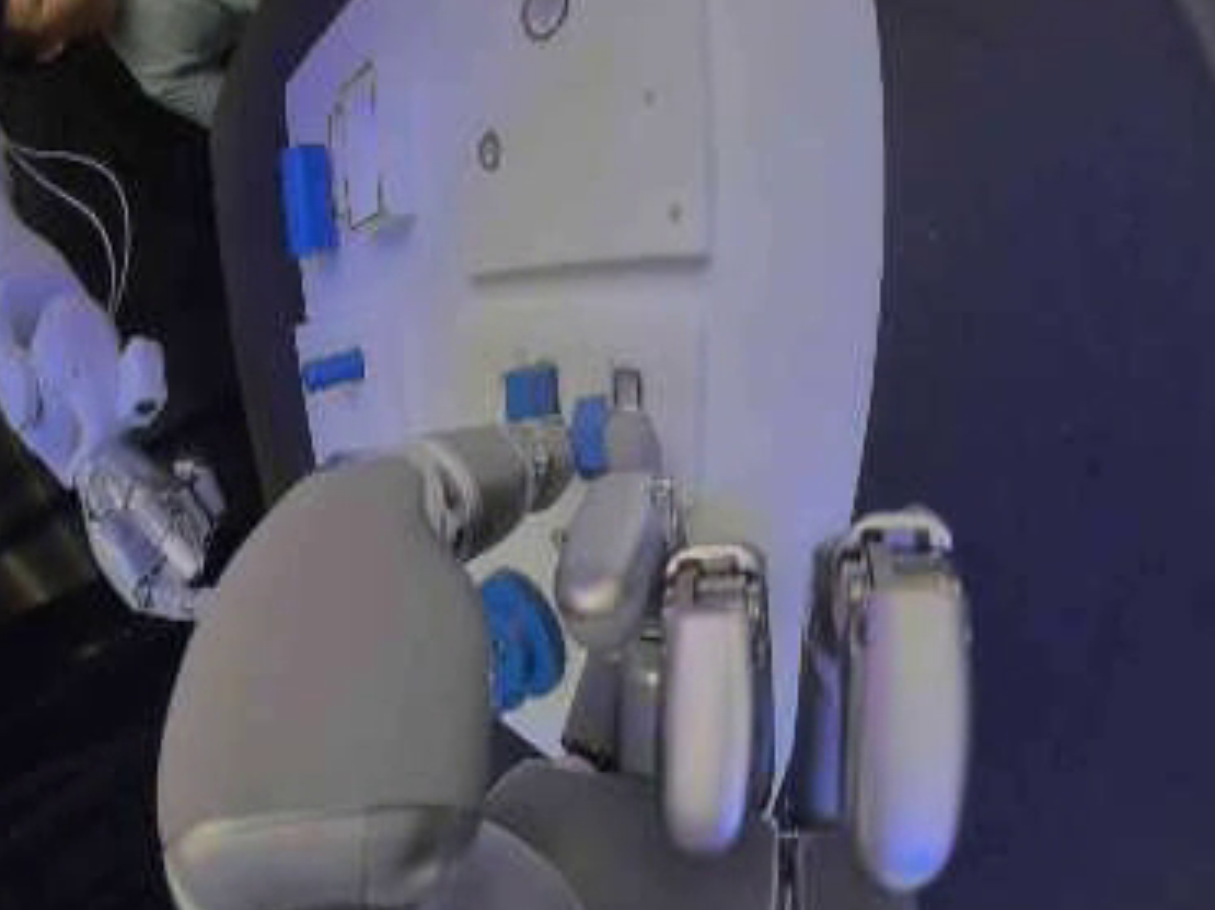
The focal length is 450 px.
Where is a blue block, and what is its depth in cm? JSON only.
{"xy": [307, 172], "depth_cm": 23.0}
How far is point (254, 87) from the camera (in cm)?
31.3
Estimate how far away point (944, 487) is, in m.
0.100
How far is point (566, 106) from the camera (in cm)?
13.4
